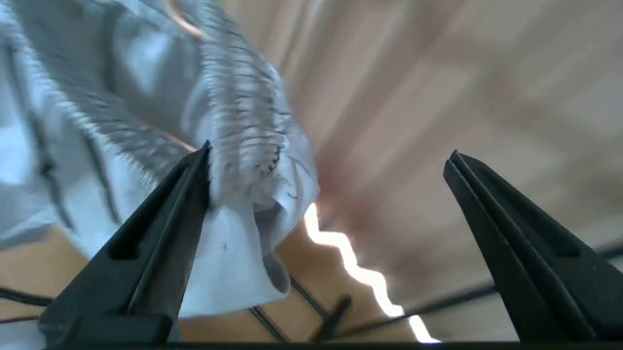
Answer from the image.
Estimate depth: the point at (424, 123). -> 0.71 m
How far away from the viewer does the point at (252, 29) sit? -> 0.81 m
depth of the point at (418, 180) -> 0.81 m
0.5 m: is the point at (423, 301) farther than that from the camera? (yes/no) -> yes
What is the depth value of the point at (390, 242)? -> 0.99 m
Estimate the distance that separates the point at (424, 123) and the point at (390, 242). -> 0.43 m
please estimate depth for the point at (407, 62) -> 0.66 m
